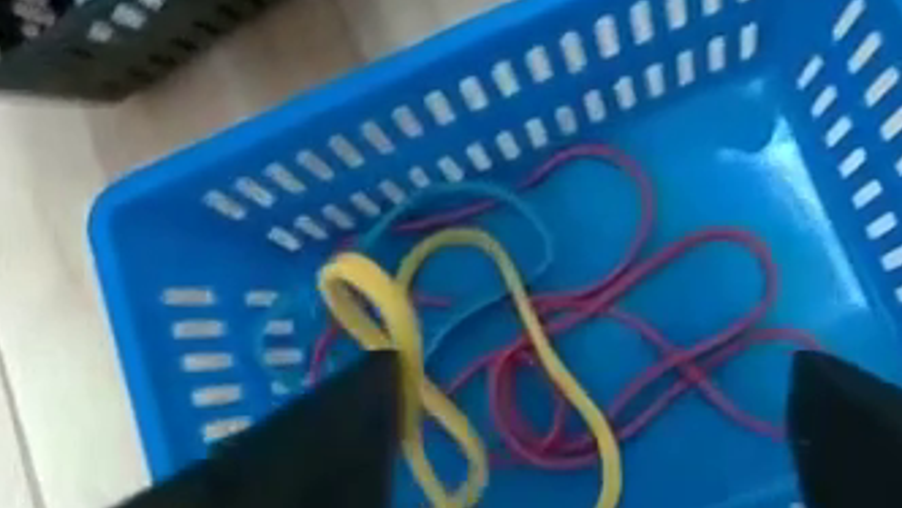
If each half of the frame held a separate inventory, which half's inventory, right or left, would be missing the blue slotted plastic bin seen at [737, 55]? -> left
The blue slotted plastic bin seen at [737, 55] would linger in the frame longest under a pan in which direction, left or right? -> right
